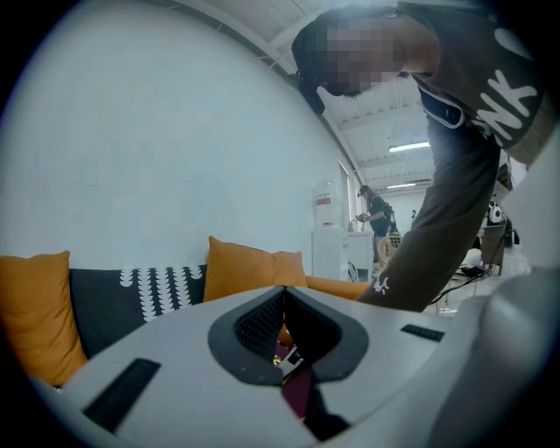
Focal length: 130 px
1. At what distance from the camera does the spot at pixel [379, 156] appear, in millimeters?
It's 2895 mm away.
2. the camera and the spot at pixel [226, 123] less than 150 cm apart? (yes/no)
yes
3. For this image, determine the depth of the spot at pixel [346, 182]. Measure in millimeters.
About 3413 mm from the camera.
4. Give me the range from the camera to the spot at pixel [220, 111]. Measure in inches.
About 25.3 in.
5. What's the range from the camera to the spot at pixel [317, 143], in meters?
That's 1.659 m.
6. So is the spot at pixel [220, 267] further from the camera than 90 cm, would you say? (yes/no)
no
